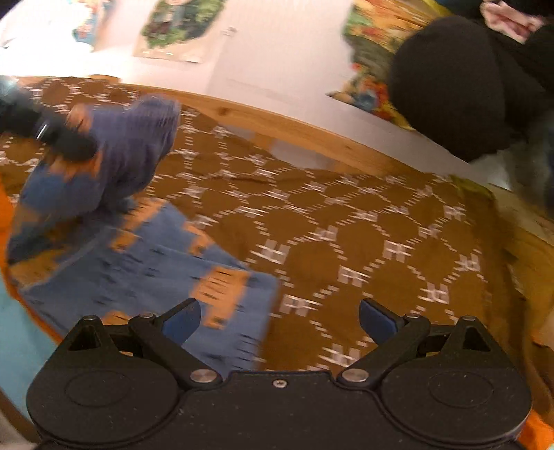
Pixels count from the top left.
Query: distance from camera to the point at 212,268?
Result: Around 10.3 in.
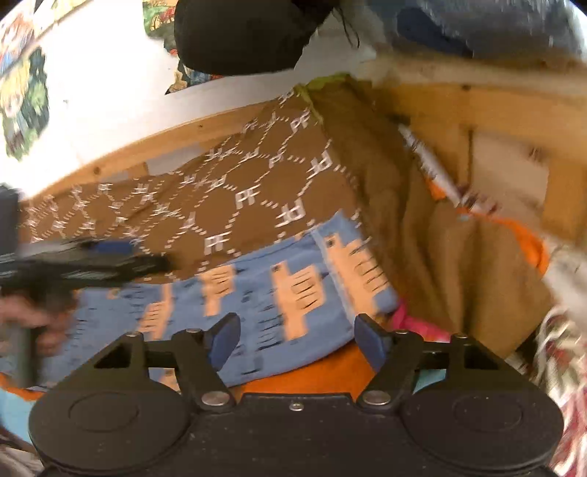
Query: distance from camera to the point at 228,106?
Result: Around 22.1 in.
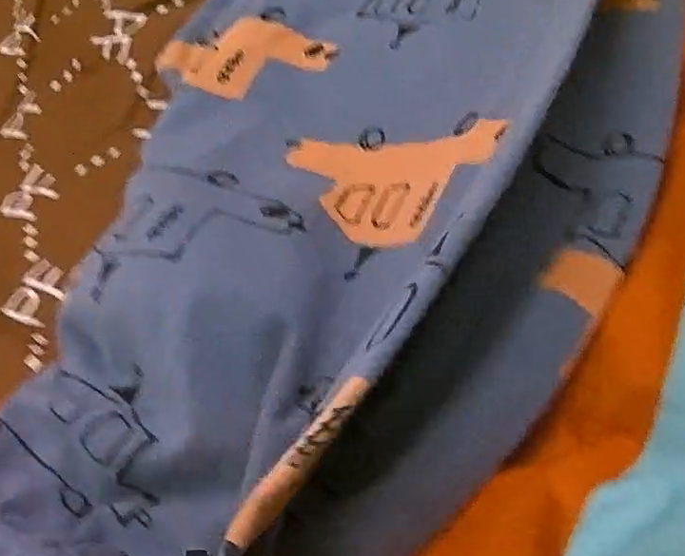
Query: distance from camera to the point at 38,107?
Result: Around 14.8 in.
